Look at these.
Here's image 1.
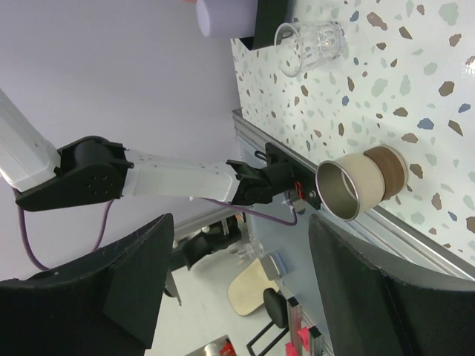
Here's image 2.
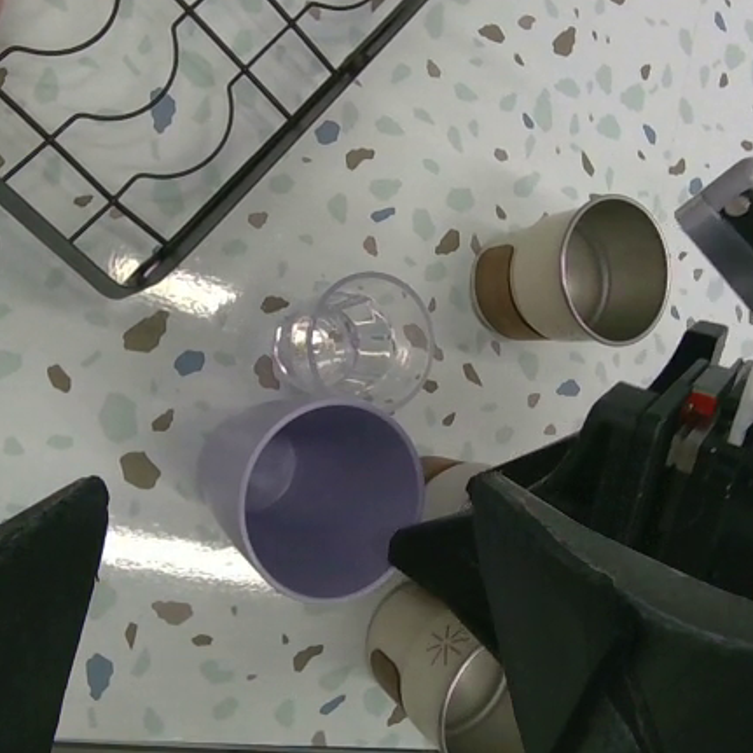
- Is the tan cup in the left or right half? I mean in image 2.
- right
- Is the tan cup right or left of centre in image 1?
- right
